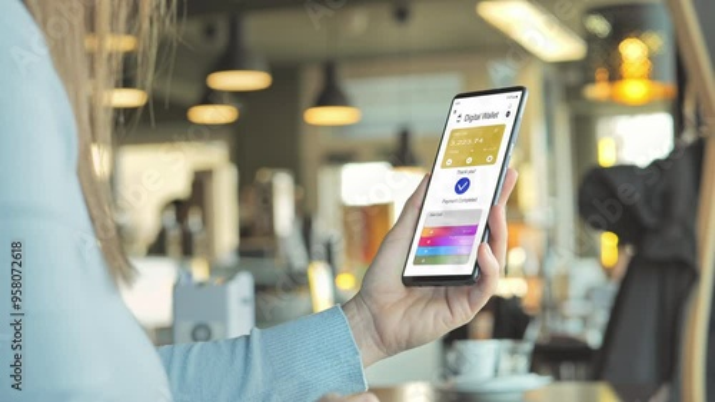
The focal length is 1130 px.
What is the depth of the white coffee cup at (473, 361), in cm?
174.6
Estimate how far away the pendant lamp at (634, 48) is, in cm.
321.7
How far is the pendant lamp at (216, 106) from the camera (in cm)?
765.8
